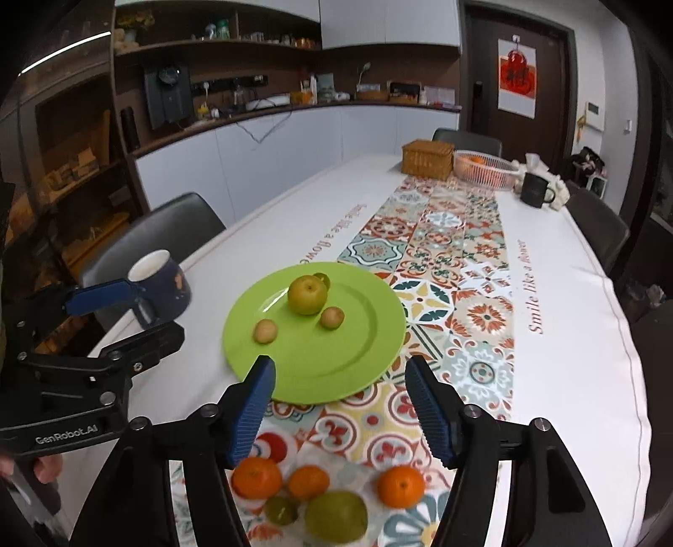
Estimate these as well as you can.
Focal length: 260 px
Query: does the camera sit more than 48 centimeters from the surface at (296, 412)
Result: Nope
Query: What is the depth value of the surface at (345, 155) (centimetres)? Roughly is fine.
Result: 188 centimeters.
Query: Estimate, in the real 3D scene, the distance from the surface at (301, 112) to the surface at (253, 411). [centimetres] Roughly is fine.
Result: Close to 164 centimeters.
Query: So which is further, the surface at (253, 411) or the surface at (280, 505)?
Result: The farther one is the surface at (280, 505).
